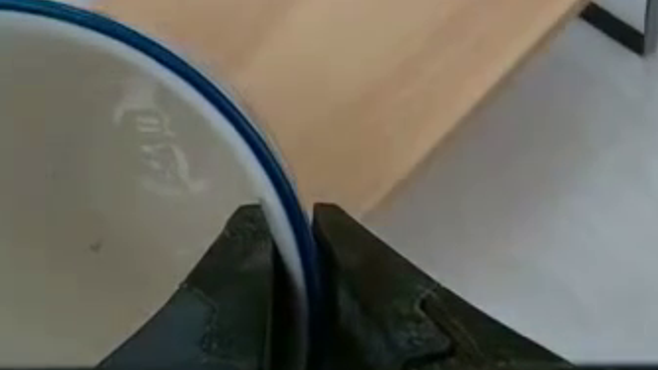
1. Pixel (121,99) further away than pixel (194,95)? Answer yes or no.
yes
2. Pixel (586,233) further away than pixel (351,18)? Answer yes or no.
yes
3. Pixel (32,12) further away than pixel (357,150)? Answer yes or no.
no
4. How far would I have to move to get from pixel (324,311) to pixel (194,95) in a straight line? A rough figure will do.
Looks like 4 cm.
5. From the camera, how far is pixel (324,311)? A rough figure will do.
Looks like 9 cm.
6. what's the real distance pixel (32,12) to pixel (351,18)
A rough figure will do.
Roughly 19 cm.
